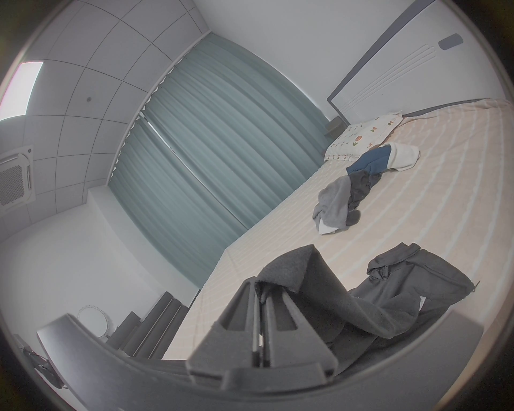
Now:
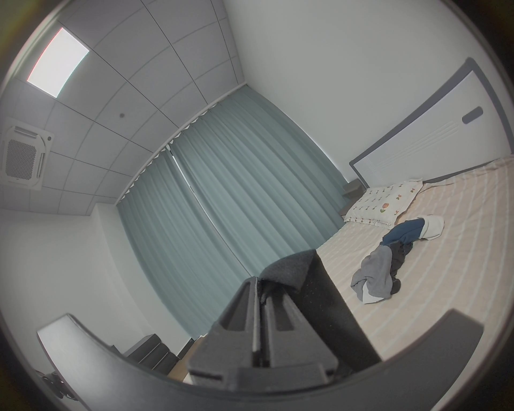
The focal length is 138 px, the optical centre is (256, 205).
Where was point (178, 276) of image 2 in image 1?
[176, 234]
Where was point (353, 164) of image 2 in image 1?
[331, 101]
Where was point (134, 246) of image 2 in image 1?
[132, 217]
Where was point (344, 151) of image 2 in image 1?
[320, 87]
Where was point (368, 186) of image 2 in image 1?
[348, 123]
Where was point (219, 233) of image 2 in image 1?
[204, 186]
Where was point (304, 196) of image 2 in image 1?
[283, 138]
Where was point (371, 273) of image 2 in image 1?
[325, 202]
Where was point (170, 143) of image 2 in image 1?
[143, 109]
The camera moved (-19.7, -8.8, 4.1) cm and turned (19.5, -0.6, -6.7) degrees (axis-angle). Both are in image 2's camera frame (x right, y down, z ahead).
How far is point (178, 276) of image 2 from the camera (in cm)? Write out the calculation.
Same point in image 1: (176, 234)
Lens distortion: too large to triangulate
Estimated depth ≈ 172.7 cm
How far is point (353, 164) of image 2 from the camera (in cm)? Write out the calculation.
Same point in image 1: (331, 101)
Lens distortion: too large to triangulate
Estimated depth ≈ 122.5 cm
